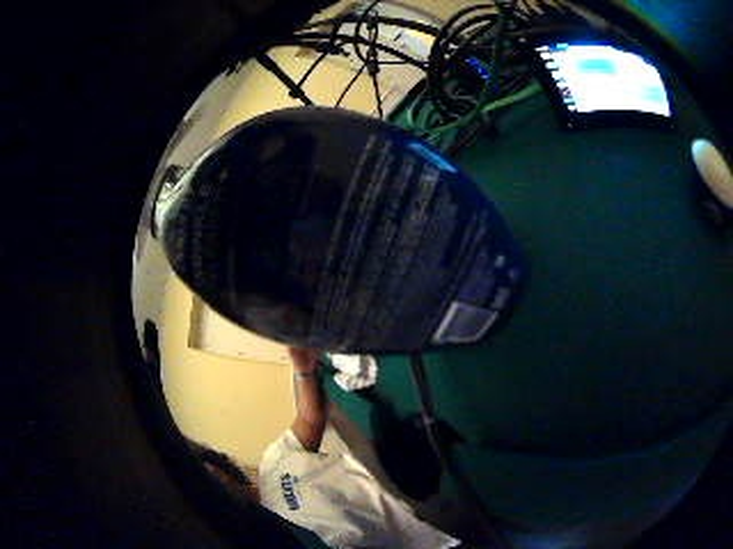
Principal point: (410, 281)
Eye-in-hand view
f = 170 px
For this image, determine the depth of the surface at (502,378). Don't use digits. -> eleven centimetres
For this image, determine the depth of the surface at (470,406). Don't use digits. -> twelve centimetres
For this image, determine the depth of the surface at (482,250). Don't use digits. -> eight centimetres
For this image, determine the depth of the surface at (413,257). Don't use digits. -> seven centimetres
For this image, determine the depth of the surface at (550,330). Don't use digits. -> nine centimetres
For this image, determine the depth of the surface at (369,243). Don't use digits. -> six centimetres
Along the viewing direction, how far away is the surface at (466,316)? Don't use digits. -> nine centimetres
